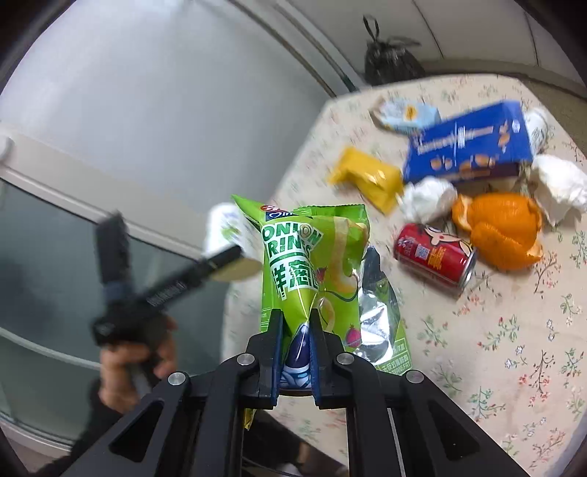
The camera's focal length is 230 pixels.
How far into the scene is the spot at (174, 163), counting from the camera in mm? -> About 409 mm.
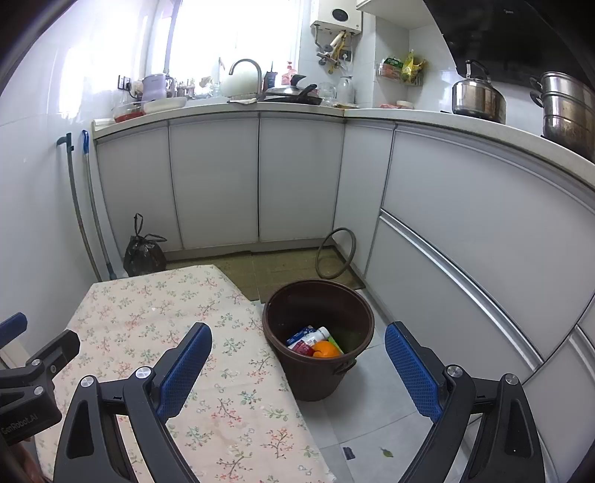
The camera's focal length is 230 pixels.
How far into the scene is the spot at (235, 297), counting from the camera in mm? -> About 580 mm.
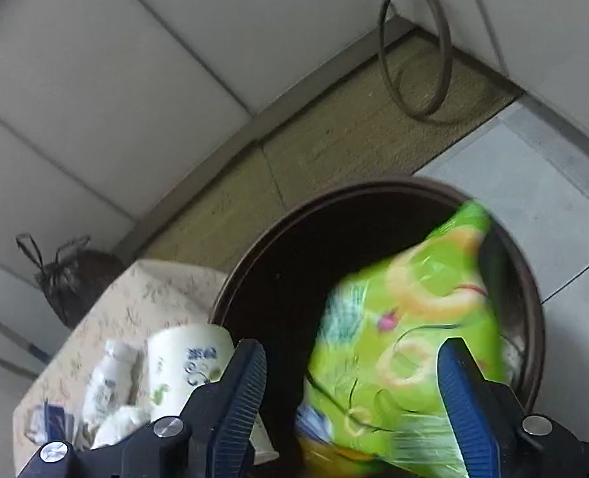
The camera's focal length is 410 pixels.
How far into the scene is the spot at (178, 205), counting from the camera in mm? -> About 1017 mm.
